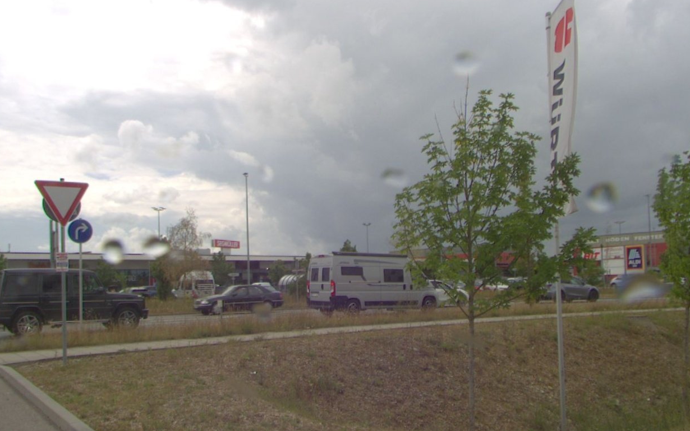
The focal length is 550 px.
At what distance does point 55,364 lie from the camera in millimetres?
8747

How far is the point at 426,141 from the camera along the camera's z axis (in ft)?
26.8

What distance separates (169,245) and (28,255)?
43.6m

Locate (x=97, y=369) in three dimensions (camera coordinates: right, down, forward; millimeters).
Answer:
(-3883, 2324, 8238)

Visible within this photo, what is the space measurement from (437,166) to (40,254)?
7339cm

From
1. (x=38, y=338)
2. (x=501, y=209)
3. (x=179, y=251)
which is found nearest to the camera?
(x=501, y=209)

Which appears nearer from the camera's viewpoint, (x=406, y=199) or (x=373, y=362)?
(x=406, y=199)

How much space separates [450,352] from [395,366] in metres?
1.66

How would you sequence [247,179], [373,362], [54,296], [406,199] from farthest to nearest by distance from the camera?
[247,179], [54,296], [373,362], [406,199]

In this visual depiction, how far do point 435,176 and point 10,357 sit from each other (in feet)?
27.4

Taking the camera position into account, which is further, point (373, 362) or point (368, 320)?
point (368, 320)

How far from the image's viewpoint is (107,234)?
45.3ft

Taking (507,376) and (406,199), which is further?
(507,376)

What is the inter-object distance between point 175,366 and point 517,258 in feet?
18.4

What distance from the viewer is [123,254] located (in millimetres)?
76931

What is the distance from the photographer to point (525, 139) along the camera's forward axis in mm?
8294

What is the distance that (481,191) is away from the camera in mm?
9616

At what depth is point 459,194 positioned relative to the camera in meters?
8.09

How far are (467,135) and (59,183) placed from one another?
6518 mm

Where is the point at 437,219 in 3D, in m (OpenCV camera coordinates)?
(1.37, 0.07, 8.35)

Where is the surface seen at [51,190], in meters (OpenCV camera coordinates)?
(-4.79, -0.40, 8.73)

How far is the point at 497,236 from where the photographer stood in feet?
27.0

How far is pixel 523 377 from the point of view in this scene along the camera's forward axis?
493 inches
